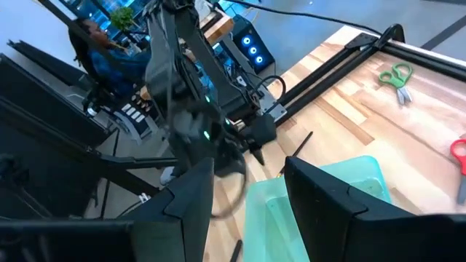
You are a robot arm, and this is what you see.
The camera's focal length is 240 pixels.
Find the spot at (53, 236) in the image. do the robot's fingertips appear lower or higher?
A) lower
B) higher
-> B) higher
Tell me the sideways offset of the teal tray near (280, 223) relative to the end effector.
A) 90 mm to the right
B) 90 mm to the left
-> A) 90 mm to the right
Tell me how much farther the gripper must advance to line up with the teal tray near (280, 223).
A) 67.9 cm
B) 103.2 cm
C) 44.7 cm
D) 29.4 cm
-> D) 29.4 cm
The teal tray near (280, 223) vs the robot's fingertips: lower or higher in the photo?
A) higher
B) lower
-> B) lower
